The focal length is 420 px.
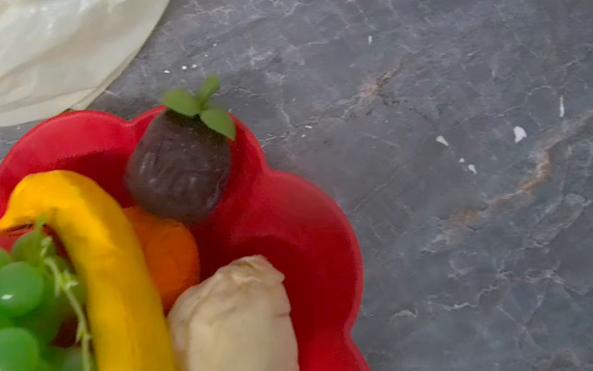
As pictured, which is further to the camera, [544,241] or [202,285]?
[544,241]

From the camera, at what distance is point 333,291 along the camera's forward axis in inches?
8.45

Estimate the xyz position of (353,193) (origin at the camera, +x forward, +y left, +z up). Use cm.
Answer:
(27.8, -3.4, -0.6)

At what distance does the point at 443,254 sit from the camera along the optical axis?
0.267 metres

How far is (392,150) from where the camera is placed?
0.289m

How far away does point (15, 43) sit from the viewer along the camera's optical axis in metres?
0.209

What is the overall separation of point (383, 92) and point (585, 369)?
188mm

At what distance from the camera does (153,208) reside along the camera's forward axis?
0.654 feet

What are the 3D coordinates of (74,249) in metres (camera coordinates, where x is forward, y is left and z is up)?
(0.169, 0.099, -0.027)

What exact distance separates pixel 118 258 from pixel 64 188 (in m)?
0.047

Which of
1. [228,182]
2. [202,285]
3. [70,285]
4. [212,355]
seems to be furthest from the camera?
[228,182]

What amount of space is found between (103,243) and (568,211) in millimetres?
268

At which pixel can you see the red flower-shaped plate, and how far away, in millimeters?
(324,276), 221 millimeters

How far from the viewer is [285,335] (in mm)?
190

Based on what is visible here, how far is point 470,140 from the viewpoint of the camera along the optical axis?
29.4 cm

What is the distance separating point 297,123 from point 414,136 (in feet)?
0.255

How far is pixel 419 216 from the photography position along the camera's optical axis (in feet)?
0.902

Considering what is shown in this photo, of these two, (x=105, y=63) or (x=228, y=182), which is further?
(x=105, y=63)
